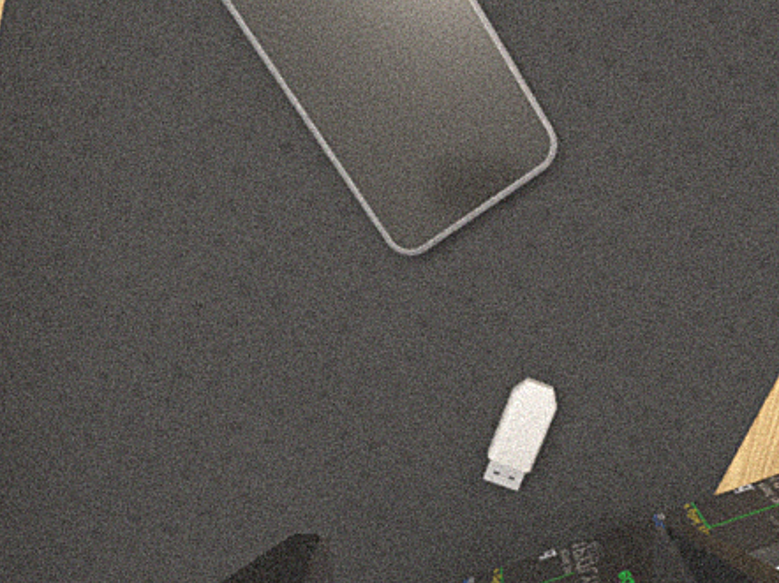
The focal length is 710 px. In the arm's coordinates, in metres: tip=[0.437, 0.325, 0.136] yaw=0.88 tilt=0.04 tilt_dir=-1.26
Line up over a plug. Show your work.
Plug: pixel (520, 432)
Where the gripper would land: (484, 391)
Gap right in the image ≈ 0.013 m
Gap up in the image ≈ -0.013 m
Image right, in the arm's axes = (cos(yaw), sin(yaw)) = (cos(0.88), sin(0.88)) = (0.637, 0.771)
Image up, in the arm's axes = (-sin(yaw), cos(yaw)) = (-0.771, 0.637)
Move = gap right * image right + gap up * image up = 0.013 * (0.637, 0.771) + (-0.013) * (-0.771, 0.637) = (0.018, 0.002) m
Target = tip + move = (0.437, 0.325) + (0.018, 0.002) = (0.455, 0.327) m
Distance to move = sqrt(0.018^2 + 0.002^2) = 0.018 m
Lined up already (within 0.02 m)? 0.018 < 0.02, so yes
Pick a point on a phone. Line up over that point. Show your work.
Phone: pixel (397, 90)
Where the gripper would land: (484, 391)
Gap right in the image ≈ -0.027 m
Gap up in the image ≈ 0.107 m
Image right, in the arm's axes = (cos(yaw), sin(yaw)) = (cos(0.88), sin(0.88)) = (0.637, 0.771)
Image up, in the arm's axes = (-sin(yaw), cos(yaw)) = (-0.771, 0.637)
Move = gap right * image right + gap up * image up = -0.027 * (0.637, 0.771) + 0.107 * (-0.771, 0.637) = (-0.100, 0.047) m
Target = tip + move = (0.437, 0.325) + (-0.100, 0.047) = (0.337, 0.372) m
Distance to move = sqrt((-0.100)^2 + 0.047^2) = 0.110 m
Lined up already (within 0.02 m)? 0.110 >= 0.02, so no
